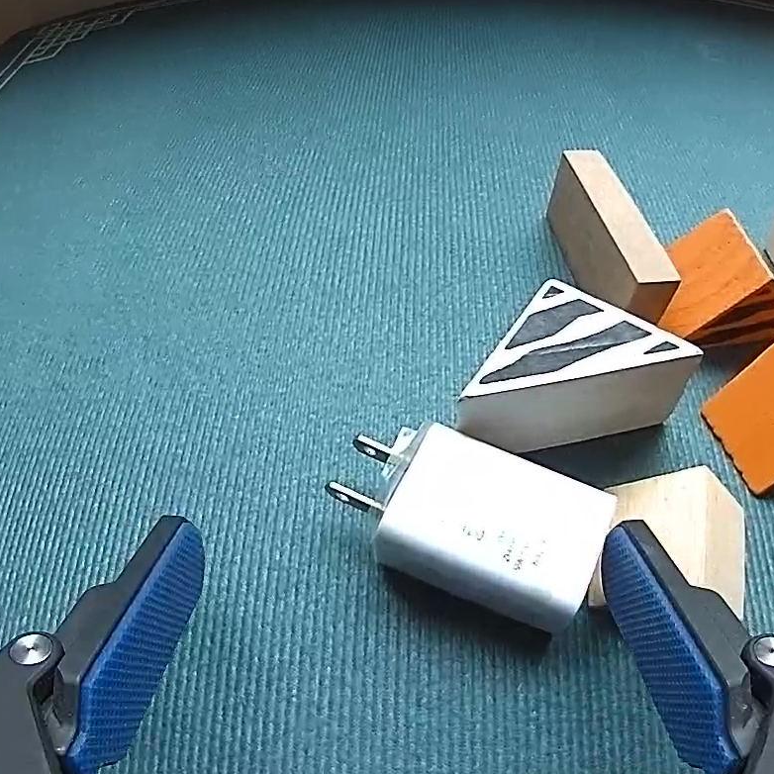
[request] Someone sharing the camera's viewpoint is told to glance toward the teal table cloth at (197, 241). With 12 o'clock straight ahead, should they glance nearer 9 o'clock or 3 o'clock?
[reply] 9 o'clock.
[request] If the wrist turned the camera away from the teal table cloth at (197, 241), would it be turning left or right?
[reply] Right.
